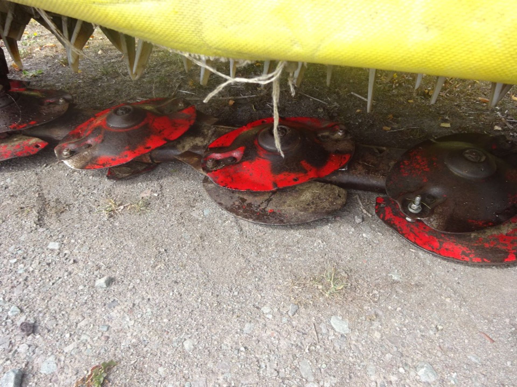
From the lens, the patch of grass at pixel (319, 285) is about 1.071 metres away.
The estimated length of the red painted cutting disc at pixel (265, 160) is 0.398 metres.
